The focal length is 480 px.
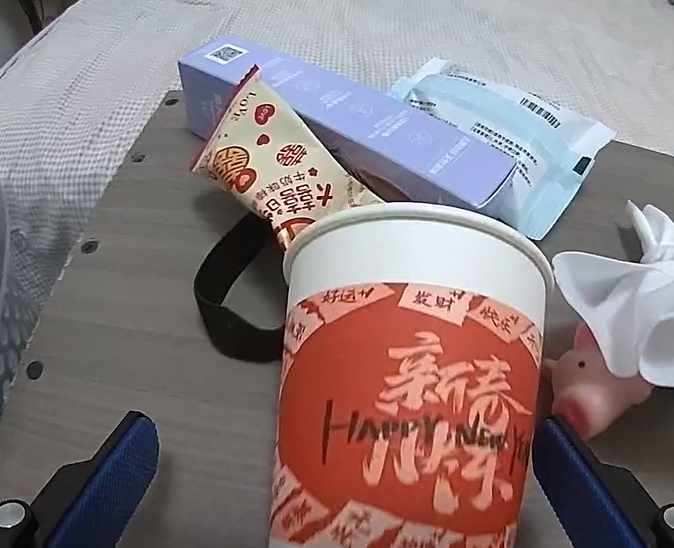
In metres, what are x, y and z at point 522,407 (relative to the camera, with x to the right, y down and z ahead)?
(0.038, 0.027, 0.088)

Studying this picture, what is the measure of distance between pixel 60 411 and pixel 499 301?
0.14 meters

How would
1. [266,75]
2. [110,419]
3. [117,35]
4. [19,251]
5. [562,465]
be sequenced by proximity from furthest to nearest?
1. [117,35]
2. [19,251]
3. [266,75]
4. [110,419]
5. [562,465]

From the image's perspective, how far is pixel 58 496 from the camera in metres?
0.07

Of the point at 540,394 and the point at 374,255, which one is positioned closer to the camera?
the point at 374,255

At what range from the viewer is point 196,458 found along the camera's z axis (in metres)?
0.13

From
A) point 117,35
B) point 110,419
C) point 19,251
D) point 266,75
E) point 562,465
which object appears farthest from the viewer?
point 117,35

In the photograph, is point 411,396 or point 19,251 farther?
point 19,251

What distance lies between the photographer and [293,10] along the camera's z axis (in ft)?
1.75

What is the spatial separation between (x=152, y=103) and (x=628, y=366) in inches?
16.71

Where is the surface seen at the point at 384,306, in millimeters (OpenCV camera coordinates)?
(9, 6, 90)

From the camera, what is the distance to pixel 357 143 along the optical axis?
15.4 centimetres

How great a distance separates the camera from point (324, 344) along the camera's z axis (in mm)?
94

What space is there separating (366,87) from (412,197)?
0.175 ft

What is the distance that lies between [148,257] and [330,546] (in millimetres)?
135

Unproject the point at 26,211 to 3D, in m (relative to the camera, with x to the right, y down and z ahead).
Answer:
(-0.296, -0.061, 0.380)

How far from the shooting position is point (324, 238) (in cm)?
10.5

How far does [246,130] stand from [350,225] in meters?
0.07

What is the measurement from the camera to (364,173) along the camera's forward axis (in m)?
0.16

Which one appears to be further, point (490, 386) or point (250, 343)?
point (250, 343)

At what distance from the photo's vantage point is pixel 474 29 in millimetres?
524

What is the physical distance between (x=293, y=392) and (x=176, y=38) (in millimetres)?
521

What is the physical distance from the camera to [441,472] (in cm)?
7.8
